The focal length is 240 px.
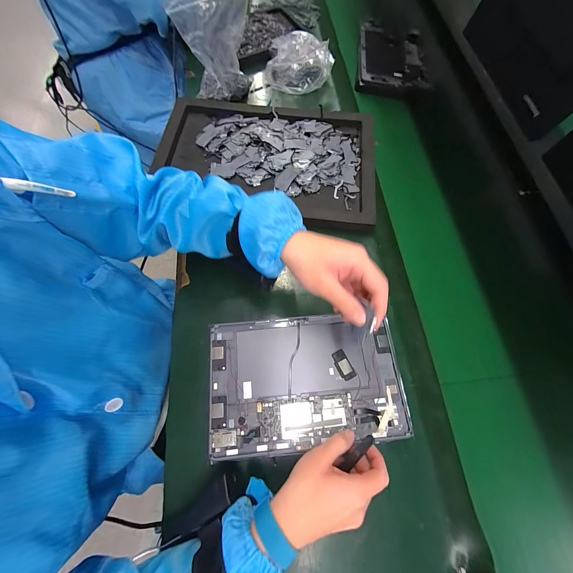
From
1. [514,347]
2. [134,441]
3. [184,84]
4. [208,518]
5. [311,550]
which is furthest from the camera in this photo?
[184,84]

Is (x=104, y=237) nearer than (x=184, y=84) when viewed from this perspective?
Yes

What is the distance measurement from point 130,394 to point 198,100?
0.572m

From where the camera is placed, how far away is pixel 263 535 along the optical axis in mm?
226

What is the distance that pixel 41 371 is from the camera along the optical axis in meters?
0.224

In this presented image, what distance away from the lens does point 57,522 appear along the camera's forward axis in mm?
219

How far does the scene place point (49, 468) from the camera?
236 millimetres

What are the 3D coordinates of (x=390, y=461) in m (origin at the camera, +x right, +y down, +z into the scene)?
(0.136, 0.230, 0.317)

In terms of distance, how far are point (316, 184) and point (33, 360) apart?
0.452m

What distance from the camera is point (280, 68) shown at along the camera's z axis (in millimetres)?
537

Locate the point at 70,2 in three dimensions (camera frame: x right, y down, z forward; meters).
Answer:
(-0.501, -0.659, 0.561)

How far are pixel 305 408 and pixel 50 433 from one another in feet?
0.906

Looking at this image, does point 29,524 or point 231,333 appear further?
point 231,333

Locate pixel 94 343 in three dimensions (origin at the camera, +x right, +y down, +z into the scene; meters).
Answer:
(-0.222, 0.066, 0.280)

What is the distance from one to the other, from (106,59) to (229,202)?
774mm

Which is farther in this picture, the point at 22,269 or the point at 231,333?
the point at 231,333

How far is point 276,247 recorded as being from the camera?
248 mm

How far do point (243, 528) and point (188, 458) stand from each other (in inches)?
4.79

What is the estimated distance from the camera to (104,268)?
0.285 meters

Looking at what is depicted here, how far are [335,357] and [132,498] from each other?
95.9 centimetres

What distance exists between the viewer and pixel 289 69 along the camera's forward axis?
1.766 ft

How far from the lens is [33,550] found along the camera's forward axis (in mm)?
195

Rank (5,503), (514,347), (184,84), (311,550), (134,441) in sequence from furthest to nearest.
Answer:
(184,84), (514,347), (134,441), (311,550), (5,503)
